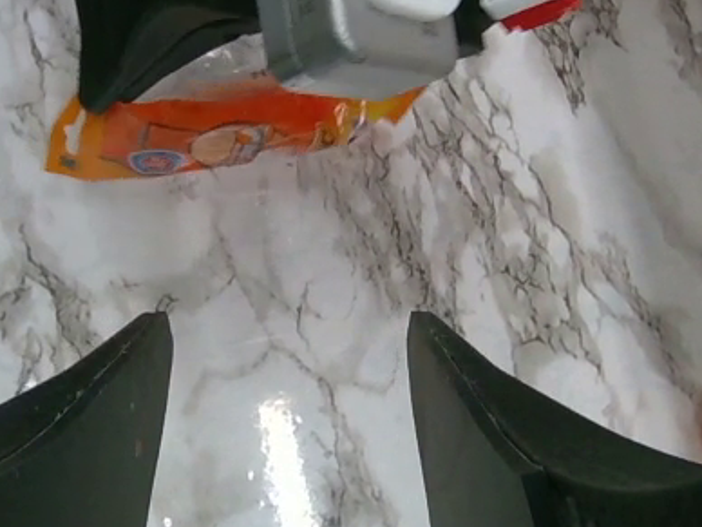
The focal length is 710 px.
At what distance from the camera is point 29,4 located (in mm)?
354

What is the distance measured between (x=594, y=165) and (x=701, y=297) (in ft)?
0.33

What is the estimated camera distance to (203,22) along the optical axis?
0.719 feet

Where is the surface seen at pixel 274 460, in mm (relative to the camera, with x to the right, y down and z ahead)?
(-39, 99, 359)

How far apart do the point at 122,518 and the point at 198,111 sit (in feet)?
0.68

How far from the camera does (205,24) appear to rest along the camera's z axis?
220mm

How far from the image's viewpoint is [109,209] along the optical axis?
352 mm

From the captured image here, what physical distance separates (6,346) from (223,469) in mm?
121

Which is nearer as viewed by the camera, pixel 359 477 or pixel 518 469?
pixel 518 469

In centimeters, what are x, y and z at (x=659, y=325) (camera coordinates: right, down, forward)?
(18.0, 3.6, 42.4)

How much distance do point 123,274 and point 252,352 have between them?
0.07 m

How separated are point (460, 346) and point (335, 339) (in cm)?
25.5

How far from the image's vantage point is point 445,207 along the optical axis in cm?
39.9

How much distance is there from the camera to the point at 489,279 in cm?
40.0

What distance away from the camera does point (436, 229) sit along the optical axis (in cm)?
39.6

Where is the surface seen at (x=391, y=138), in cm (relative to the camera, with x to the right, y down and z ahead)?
(2.2, -7.0, 39.5)

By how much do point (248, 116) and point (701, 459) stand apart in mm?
324

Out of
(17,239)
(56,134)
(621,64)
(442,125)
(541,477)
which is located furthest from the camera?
(621,64)

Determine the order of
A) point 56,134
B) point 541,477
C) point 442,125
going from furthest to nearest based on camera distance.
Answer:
point 442,125 → point 56,134 → point 541,477

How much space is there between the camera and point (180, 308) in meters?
0.36

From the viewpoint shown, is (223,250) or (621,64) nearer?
(223,250)

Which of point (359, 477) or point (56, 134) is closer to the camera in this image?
point (56, 134)

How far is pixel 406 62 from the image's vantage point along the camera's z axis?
0.497 ft
